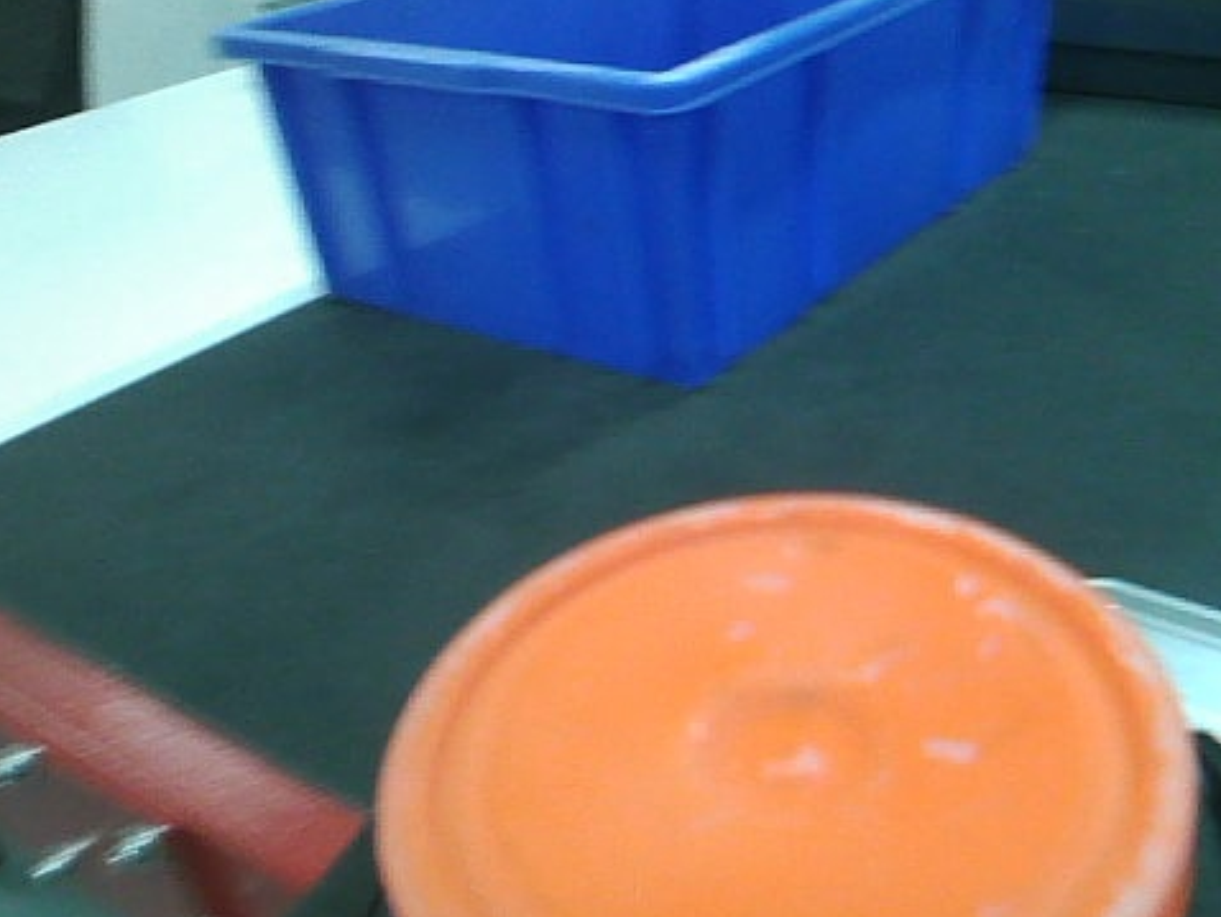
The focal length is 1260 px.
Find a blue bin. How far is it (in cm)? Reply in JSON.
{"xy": [611, 146], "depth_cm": 63.6}
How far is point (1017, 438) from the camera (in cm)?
63.1
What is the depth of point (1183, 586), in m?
0.526
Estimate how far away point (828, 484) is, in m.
0.548
